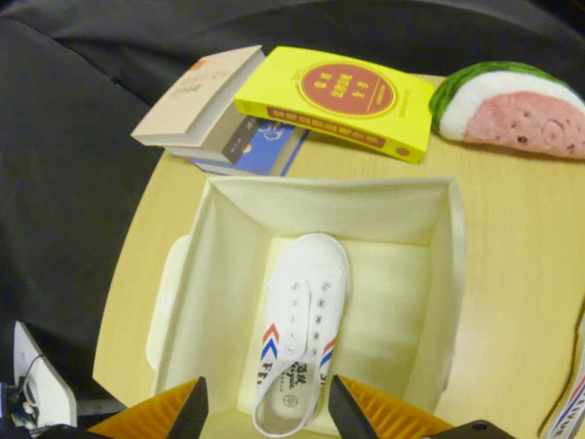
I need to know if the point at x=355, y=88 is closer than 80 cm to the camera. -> Yes.
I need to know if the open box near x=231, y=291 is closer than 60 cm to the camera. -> Yes.
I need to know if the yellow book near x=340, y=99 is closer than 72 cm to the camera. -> Yes.
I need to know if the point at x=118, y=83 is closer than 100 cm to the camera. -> Yes.
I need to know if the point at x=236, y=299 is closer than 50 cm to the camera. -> Yes.
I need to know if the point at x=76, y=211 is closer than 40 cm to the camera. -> No.
